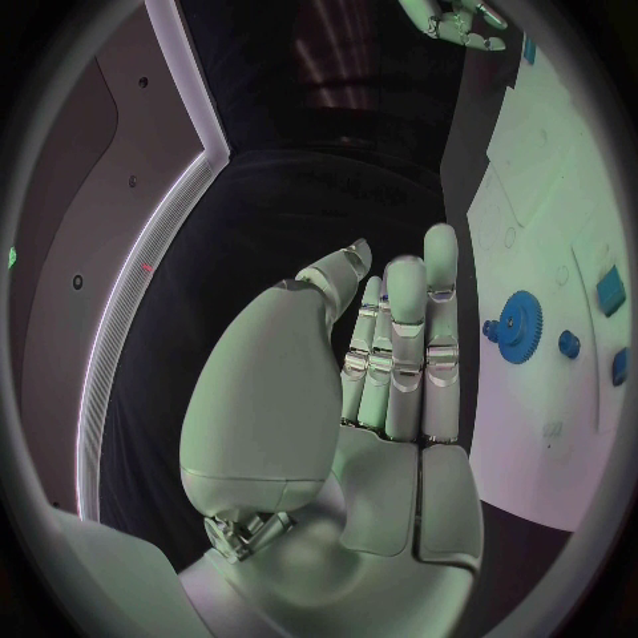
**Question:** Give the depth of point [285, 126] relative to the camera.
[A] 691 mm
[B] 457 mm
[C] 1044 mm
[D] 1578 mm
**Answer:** [C] 1044 mm

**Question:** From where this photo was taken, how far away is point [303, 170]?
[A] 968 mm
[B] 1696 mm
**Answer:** [A] 968 mm

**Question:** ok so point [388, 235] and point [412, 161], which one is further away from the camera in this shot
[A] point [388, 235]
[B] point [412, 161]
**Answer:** [B] point [412, 161]

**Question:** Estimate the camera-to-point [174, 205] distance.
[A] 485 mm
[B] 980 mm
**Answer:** [B] 980 mm

